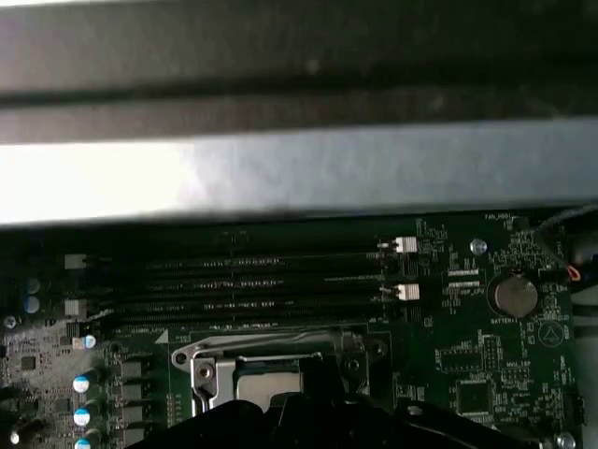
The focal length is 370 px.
1. How far into the scene is the surface at (55, 247), counting from the camera? (in cm)
17.9 centimeters
2. Is it more than 30 centimeters from the camera to the surface at (360, 324)?
No
3. depth of the surface at (354, 348)
(in cm)
17.4 centimeters
